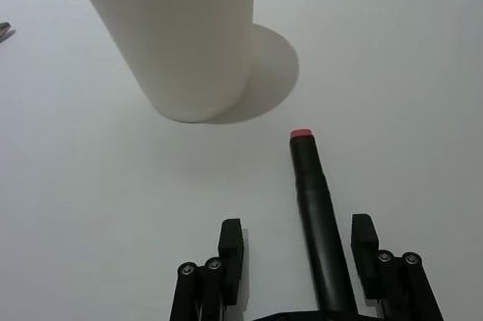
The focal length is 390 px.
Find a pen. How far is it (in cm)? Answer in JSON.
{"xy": [317, 211], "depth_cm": 18.3}
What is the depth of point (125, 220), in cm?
20.0
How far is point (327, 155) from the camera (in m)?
0.222
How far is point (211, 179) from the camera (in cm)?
21.3
